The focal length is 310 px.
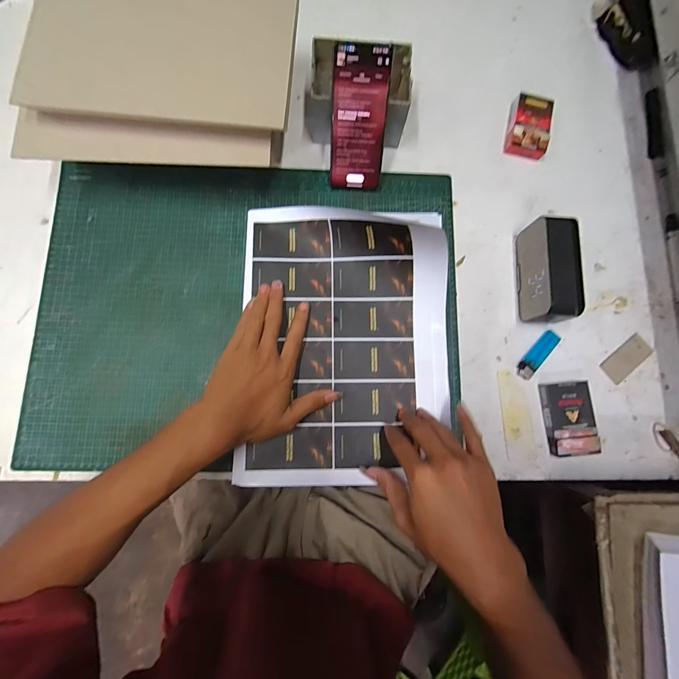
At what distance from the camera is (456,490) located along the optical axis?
250 millimetres

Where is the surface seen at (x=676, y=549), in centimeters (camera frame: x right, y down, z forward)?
(34.3, 21.4, 31.7)

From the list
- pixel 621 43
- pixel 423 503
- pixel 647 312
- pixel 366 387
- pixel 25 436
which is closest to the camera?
pixel 423 503

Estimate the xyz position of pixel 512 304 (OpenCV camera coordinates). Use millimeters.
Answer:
(260, -53, 469)

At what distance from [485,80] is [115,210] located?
0.642 meters

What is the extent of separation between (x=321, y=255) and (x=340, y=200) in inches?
5.92

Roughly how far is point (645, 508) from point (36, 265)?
84.0cm

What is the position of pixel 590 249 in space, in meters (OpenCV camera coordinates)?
(0.404, -0.145, 0.502)

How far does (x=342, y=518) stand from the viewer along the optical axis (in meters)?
0.508

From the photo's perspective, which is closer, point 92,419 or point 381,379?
point 381,379

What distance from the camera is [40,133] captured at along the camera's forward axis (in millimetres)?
386

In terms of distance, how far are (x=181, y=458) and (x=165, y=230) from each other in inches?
13.36

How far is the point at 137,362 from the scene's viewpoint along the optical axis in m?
0.434

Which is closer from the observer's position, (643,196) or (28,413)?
(28,413)

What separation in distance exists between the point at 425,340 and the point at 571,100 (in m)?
0.521

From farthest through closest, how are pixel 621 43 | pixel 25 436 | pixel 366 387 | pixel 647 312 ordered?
pixel 621 43 > pixel 647 312 > pixel 25 436 > pixel 366 387

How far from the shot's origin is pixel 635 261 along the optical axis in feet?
1.619

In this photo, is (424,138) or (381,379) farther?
(424,138)

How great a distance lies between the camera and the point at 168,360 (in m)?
0.436

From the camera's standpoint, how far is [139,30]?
0.387 metres

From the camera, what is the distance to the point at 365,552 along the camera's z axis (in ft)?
1.619

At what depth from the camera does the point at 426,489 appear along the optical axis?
252mm

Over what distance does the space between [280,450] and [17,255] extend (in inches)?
18.98
